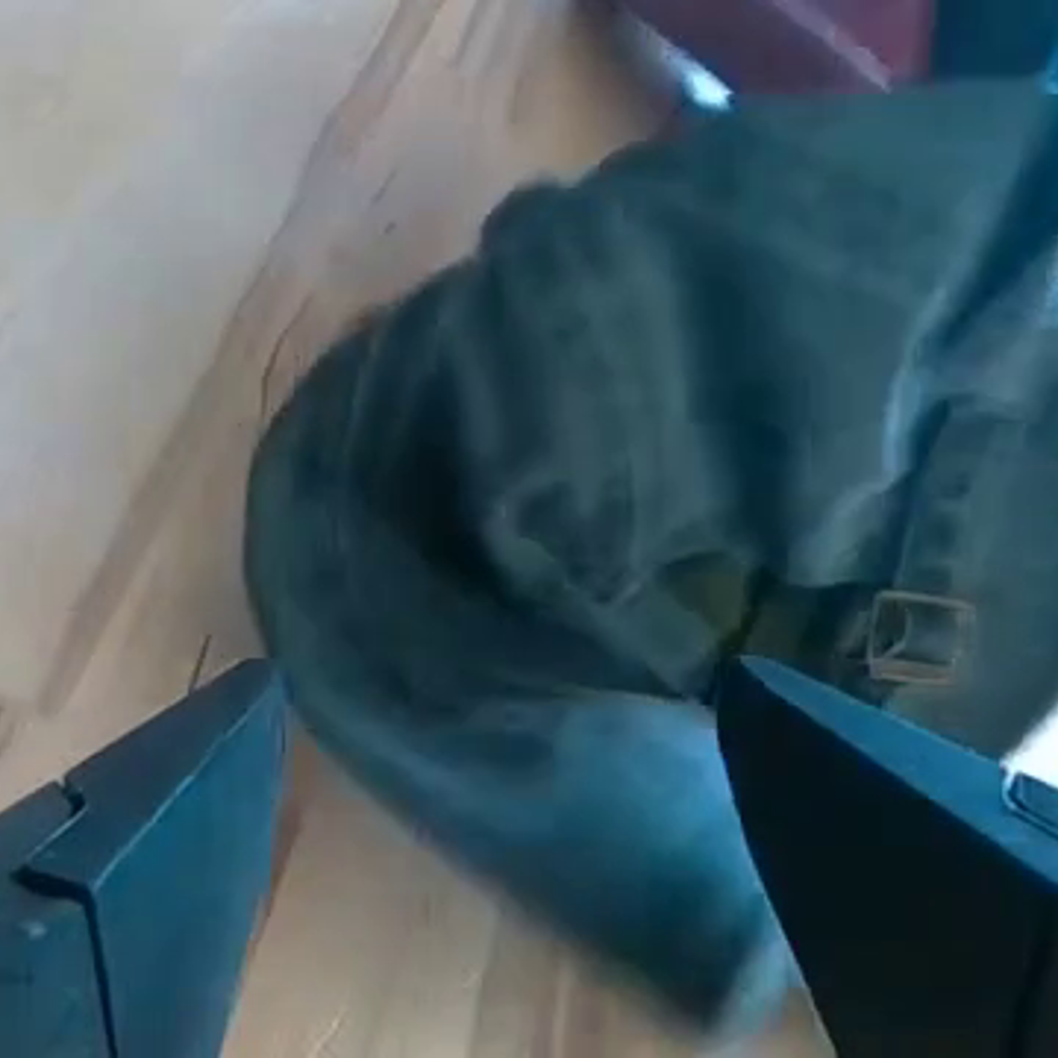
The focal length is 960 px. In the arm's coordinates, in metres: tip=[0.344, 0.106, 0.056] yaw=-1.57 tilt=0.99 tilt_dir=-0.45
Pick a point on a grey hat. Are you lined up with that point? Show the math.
Grey hat: pixel (700, 436)
Going straight down, the gripper lands at: (273, 806)
Error right in the picture ≈ 0.033 m
Error up in the picture ≈ 0.046 m
Picture right, in the arm's axes = (cos(yaw), sin(yaw)) = (cos(-1.57), sin(-1.57)) = (0.001, -1.000)
Picture up, in the arm's axes = (-sin(yaw), cos(yaw)) = (1.000, 0.001)
Move = error right * picture right + error up * picture up = 0.033 * (0.001, -1.000) + 0.046 * (1.000, 0.001) = (0.046, -0.033) m
Goal = tip + move = (0.344, 0.106) + (0.046, -0.033) = (0.390, 0.073) m
Distance to move = sqrt(0.046^2 + (-0.033)^2) = 0.057 m
Lined up (within 0.02 m)? 0.057 >= 0.02, so no
